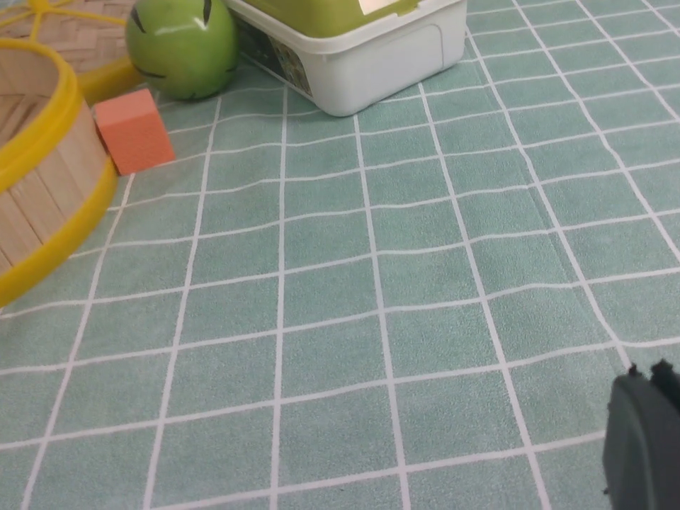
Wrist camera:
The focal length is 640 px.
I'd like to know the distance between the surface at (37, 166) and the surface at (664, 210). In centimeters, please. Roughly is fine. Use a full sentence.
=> A string stretched from the surface at (37, 166) to the surface at (664, 210) would measure 32cm.
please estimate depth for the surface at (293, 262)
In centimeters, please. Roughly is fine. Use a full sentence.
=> From the viewpoint of this photo, the surface at (293, 262) is 33cm away.
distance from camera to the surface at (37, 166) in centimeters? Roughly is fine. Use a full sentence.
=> Looking through the camera, the surface at (37, 166) is about 34cm away.
